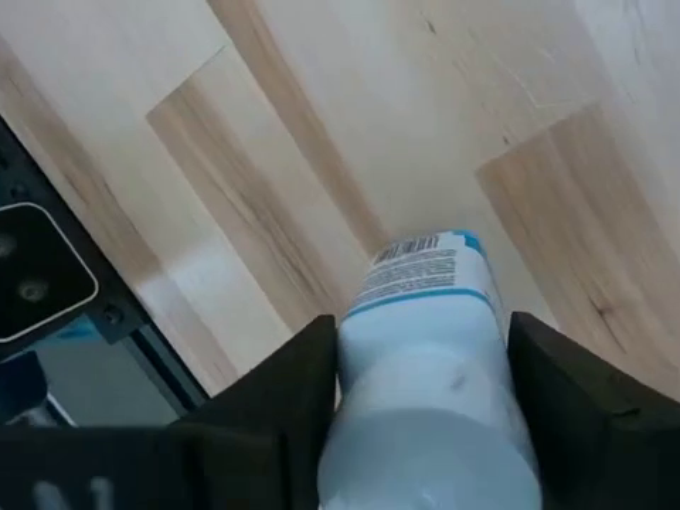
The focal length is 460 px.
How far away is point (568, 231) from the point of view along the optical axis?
13.4 cm

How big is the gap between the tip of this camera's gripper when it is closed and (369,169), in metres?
0.06

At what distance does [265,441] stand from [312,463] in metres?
0.02

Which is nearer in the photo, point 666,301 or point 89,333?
point 666,301

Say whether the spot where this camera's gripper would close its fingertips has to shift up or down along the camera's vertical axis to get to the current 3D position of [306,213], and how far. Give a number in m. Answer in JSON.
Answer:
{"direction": "up", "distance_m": 0.034}

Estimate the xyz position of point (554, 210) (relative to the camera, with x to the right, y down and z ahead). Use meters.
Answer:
(0.064, -0.013, 0.134)

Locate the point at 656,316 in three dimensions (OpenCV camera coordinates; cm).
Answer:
(9.8, 1.9, 13.5)

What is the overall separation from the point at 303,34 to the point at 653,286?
0.426 feet

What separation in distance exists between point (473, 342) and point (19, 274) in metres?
0.15

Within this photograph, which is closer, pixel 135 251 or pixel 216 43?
pixel 216 43

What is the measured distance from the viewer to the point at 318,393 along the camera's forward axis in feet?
0.25

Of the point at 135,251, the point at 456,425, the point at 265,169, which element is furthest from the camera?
the point at 135,251

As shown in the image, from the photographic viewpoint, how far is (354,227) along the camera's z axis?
6.09 inches

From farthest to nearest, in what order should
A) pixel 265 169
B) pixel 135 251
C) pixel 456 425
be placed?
pixel 135 251, pixel 265 169, pixel 456 425

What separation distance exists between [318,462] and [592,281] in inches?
4.22

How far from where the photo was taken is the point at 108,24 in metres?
0.16

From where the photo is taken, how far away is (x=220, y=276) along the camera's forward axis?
0.584 feet

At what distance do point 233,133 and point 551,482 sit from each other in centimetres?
13.4

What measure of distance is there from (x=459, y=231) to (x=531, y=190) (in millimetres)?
24

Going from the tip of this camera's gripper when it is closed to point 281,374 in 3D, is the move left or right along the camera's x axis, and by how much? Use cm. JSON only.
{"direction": "left", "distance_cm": 2.7}

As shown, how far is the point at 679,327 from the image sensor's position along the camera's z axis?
5.28 inches

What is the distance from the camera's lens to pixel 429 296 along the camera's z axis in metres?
0.09

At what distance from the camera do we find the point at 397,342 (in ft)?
0.27

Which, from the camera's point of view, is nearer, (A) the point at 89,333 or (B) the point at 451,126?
(B) the point at 451,126

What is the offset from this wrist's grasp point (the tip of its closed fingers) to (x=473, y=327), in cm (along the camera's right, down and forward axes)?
(0.6, -0.7, -2.7)

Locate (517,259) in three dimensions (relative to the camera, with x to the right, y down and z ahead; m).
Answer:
(0.056, 0.002, 0.142)

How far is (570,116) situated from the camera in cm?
12.4
